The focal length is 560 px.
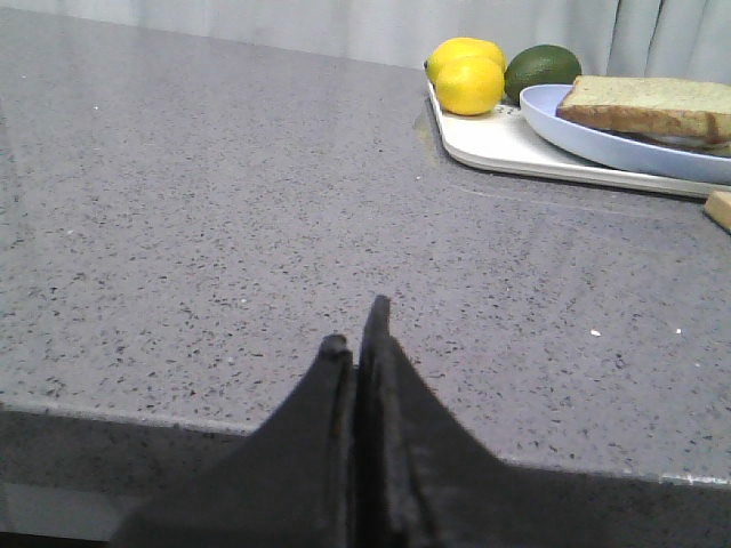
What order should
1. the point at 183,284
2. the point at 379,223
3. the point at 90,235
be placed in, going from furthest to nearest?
the point at 379,223, the point at 90,235, the point at 183,284

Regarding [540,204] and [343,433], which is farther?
[540,204]

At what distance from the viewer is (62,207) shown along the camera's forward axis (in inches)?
11.61

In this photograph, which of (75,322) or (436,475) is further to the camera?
(75,322)

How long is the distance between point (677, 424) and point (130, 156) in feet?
1.095

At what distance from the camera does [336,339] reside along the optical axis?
120mm

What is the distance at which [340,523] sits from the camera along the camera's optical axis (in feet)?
0.231

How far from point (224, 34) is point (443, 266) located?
0.570 m

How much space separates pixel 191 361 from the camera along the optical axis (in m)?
0.207

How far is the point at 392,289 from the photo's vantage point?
0.879 feet

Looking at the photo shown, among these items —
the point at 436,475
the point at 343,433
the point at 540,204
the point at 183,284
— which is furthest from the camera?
the point at 540,204

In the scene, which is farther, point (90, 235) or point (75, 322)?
point (90, 235)

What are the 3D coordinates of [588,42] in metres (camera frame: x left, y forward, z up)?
(-0.287, 0.729, 0.266)

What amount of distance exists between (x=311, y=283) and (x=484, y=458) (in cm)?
19.3

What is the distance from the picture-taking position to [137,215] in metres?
0.298

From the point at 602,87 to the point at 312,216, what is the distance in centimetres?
31.9

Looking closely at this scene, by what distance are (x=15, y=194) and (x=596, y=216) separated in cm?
35.2

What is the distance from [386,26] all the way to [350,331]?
0.588 metres

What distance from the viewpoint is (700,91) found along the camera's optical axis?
47.4 centimetres

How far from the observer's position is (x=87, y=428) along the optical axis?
181mm

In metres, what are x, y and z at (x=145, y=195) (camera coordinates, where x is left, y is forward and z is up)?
(0.125, 0.319, 0.030)

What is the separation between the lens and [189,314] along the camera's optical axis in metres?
0.231

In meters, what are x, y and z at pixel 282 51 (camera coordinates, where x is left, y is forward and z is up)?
(0.107, 0.722, 0.253)
